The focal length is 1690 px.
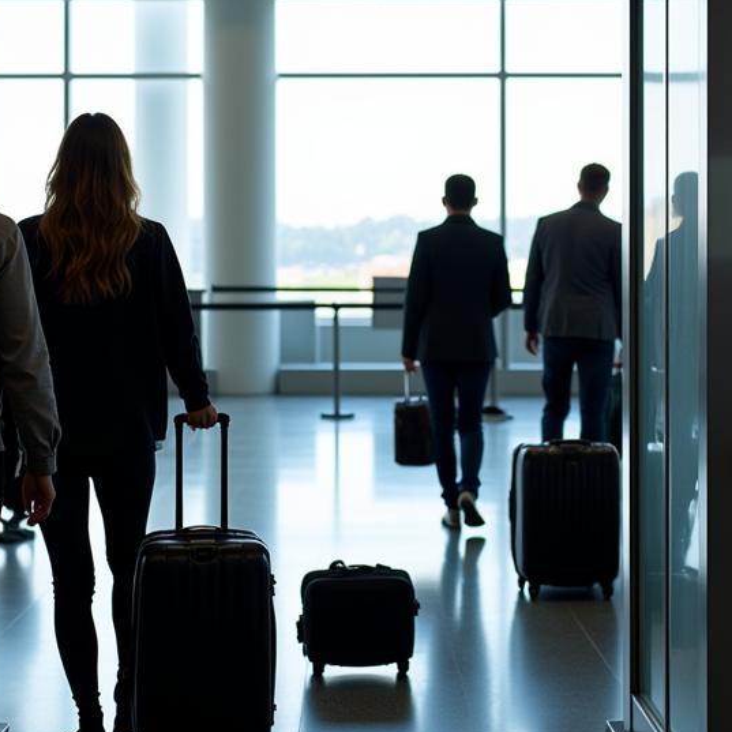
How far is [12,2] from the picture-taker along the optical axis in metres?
17.5

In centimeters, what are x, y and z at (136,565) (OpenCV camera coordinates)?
(-62, 54, 461)

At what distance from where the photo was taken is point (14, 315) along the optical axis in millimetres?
3826

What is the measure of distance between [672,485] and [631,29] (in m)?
1.40

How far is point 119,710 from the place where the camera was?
5033 mm

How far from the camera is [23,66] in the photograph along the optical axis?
17.8 m

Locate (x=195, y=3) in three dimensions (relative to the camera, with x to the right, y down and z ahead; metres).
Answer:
(-1.76, -3.75, 17.40)

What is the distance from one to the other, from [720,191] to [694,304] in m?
0.32

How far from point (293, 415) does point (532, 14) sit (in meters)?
5.61

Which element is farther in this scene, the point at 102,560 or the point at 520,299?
the point at 520,299

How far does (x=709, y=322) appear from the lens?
383 cm

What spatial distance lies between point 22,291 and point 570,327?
15.7 feet

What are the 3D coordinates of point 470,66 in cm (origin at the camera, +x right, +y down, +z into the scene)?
(110, -315, 1767)

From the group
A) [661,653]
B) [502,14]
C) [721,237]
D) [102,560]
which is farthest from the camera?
[502,14]

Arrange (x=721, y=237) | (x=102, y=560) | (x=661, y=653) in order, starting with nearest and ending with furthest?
1. (x=721, y=237)
2. (x=661, y=653)
3. (x=102, y=560)

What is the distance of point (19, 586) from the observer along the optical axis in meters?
7.33

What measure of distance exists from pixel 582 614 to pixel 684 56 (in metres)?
3.11

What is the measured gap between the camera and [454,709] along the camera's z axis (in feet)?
17.5

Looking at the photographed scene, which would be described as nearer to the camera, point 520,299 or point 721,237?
point 721,237

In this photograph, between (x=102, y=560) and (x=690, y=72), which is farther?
(x=102, y=560)

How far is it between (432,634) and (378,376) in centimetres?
1050

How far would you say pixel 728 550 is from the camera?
12.7 ft

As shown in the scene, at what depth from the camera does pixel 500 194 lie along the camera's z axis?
58.3 feet
